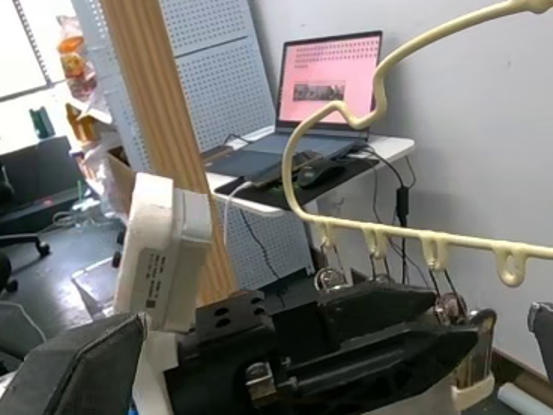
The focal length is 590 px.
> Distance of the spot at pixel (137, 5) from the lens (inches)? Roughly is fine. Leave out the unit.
20
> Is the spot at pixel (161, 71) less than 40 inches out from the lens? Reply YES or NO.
YES
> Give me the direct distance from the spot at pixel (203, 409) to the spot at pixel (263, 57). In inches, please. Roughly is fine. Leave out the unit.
67
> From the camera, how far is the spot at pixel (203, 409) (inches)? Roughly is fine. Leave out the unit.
8
